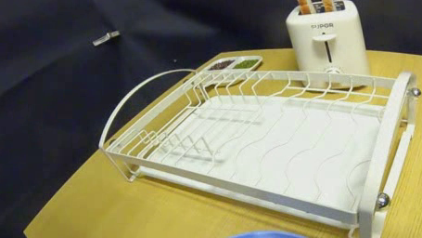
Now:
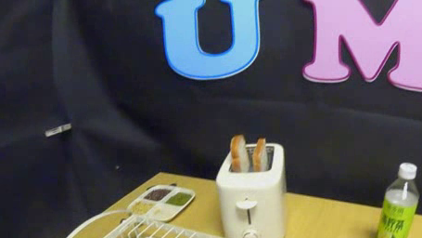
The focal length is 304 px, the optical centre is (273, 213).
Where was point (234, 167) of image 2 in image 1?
[303, 12]
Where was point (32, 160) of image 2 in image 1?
[82, 70]
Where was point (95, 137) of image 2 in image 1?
[145, 37]
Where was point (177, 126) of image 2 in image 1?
[233, 7]
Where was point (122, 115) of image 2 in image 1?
[172, 11]
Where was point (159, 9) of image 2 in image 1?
out of view
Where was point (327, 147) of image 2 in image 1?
[399, 7]
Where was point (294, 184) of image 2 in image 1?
[370, 48]
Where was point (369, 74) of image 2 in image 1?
out of view
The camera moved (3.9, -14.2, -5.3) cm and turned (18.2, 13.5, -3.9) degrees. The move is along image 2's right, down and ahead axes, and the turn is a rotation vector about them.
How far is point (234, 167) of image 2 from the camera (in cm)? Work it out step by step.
In image 1: (303, 12)
Lens distortion: too large to triangulate
Depth ≈ 56.7 cm
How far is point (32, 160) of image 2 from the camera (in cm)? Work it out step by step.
In image 1: (82, 70)
Lens distortion: too large to triangulate
Depth ≈ 76.4 cm
